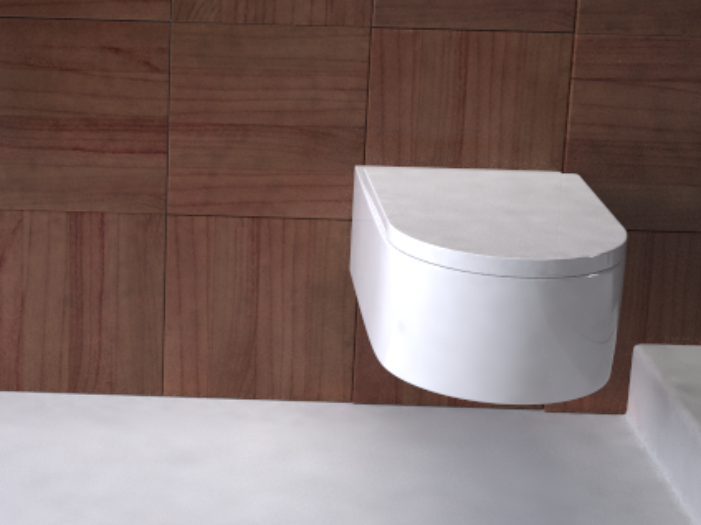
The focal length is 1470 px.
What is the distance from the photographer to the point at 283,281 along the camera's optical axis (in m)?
2.42

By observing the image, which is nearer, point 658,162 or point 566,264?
point 566,264

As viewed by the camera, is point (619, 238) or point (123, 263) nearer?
point (619, 238)

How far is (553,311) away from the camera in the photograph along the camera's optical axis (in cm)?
188

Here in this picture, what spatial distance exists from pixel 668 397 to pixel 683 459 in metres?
0.11

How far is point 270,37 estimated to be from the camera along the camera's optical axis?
2.29 metres

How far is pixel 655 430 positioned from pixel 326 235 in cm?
59

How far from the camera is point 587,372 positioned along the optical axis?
1.96 metres

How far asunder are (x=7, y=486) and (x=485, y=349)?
0.74 meters

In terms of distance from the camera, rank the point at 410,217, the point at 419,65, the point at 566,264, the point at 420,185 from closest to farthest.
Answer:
the point at 566,264 < the point at 410,217 < the point at 420,185 < the point at 419,65

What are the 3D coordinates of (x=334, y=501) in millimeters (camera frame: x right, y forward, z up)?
(-25, 2162, -341)

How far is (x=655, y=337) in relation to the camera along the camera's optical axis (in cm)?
249

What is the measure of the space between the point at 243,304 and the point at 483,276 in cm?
66

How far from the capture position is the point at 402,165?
2.37 m

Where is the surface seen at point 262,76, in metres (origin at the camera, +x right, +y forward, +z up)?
(-0.14, 2.31, 0.29)

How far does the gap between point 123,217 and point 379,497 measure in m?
0.61

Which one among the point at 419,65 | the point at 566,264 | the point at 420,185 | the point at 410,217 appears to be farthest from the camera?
the point at 419,65

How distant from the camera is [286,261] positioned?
2.41 metres

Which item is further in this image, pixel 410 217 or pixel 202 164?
pixel 202 164

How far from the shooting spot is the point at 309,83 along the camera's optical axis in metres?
2.32

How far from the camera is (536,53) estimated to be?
7.65 ft

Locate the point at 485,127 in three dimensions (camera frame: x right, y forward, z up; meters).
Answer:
(0.21, 2.36, 0.22)

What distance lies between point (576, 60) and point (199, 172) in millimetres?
620
